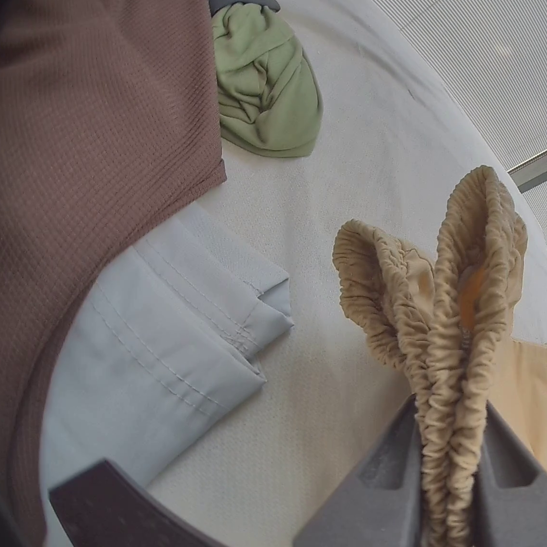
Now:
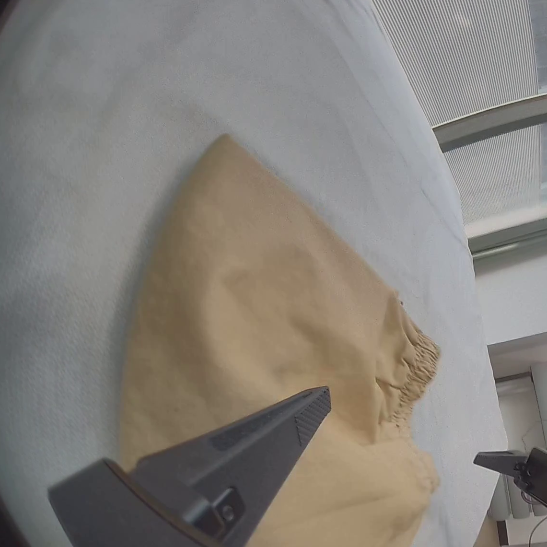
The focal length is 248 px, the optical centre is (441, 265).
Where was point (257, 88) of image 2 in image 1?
[437, 221]
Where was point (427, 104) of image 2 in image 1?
[495, 146]
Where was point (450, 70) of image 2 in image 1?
[515, 117]
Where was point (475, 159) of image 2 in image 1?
out of view
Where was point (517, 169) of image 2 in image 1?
out of view
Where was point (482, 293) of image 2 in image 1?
out of view
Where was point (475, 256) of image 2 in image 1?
out of view
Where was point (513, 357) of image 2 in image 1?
out of view
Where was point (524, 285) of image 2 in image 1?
out of view
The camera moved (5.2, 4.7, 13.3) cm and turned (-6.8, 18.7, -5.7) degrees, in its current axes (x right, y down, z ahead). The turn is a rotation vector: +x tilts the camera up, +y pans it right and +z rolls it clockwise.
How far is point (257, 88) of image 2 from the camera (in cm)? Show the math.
Same point in image 1: (437, 221)
Lens distortion: too large to triangulate
Depth by eye: about 14.0 cm
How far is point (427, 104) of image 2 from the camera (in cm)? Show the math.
Same point in image 1: (495, 146)
Lens distortion: too large to triangulate
Depth by eye: about 116.0 cm
